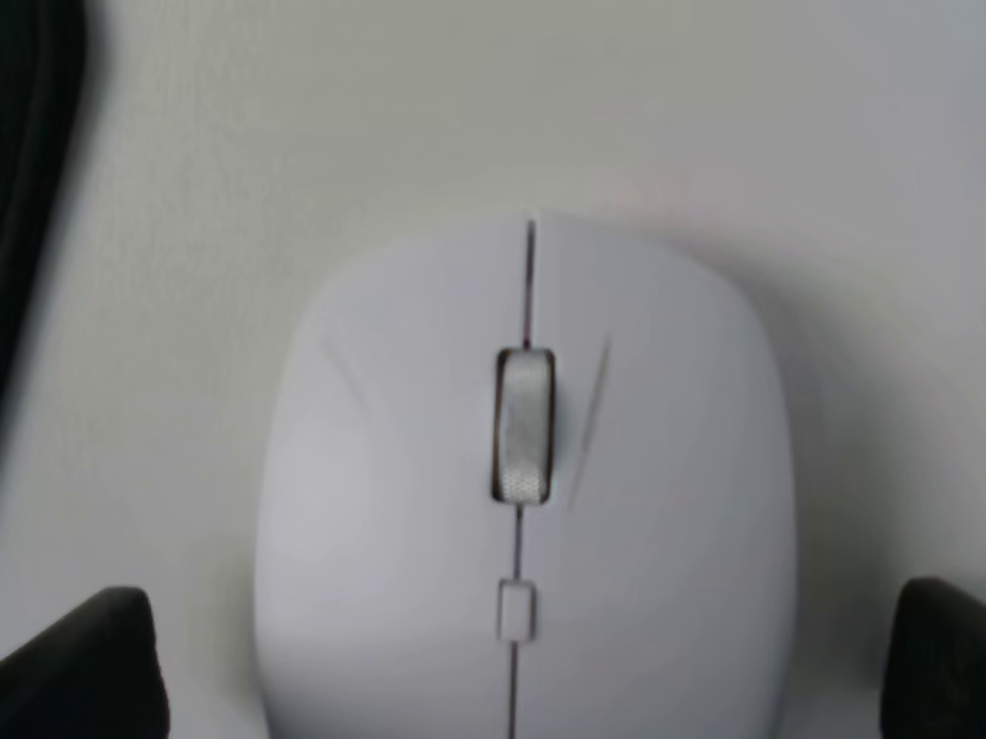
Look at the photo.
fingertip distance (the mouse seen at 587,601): 21 millimetres
